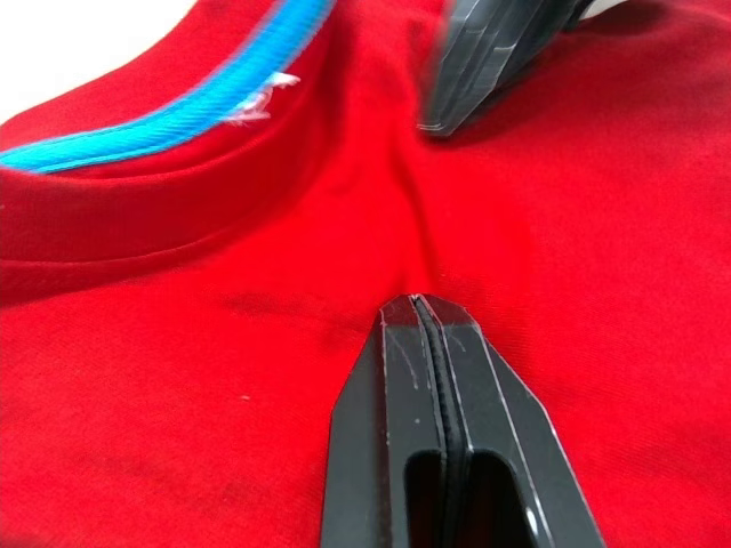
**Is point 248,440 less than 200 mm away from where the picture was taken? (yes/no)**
Yes

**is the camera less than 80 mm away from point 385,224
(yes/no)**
No

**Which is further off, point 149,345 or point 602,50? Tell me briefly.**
It's point 602,50.

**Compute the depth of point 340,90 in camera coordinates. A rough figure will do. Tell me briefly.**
Estimated at 123 mm.

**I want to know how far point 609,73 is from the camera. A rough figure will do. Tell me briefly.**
It's about 120 mm away.

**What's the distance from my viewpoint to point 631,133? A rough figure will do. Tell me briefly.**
114 mm, roughly.

